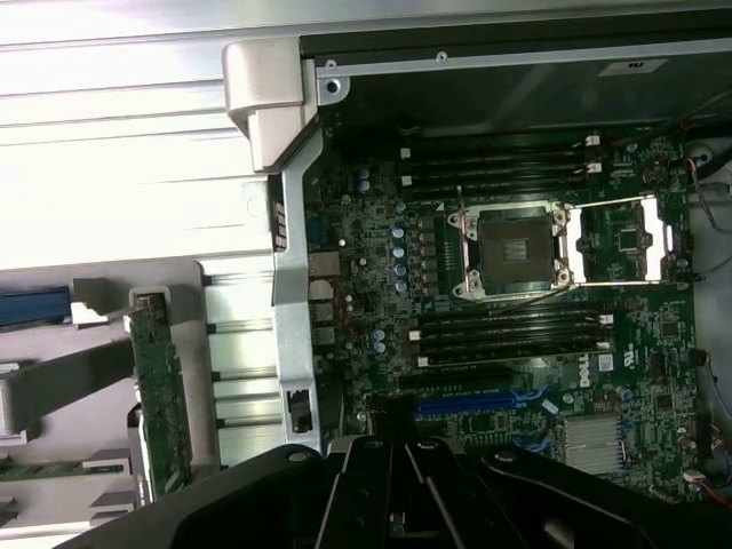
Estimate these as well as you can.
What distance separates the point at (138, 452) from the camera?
293mm.
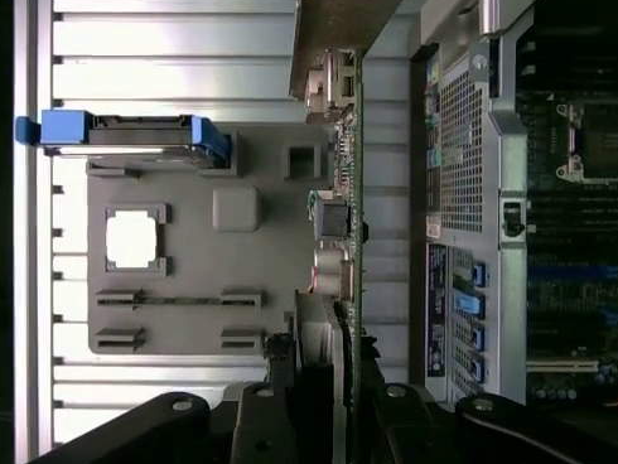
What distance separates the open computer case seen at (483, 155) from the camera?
313mm.
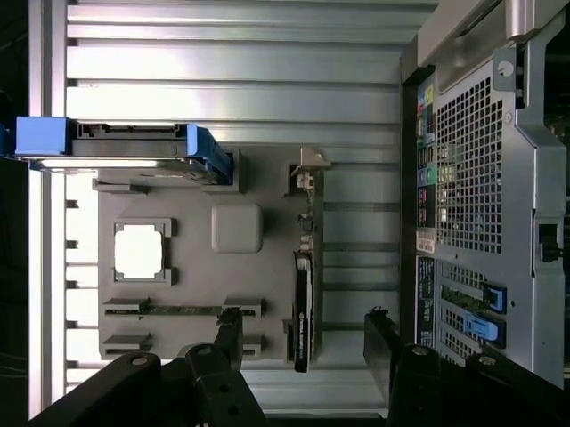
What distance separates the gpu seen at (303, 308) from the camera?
267mm.
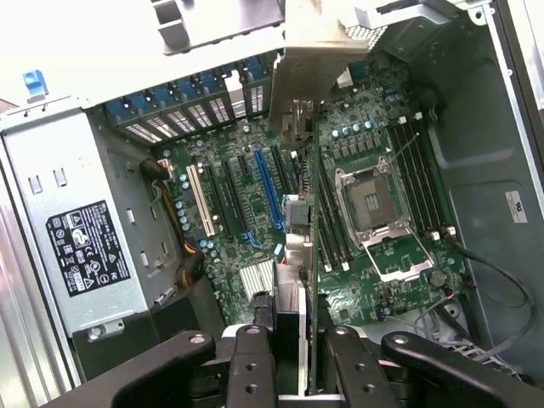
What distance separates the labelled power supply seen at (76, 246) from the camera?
260mm.
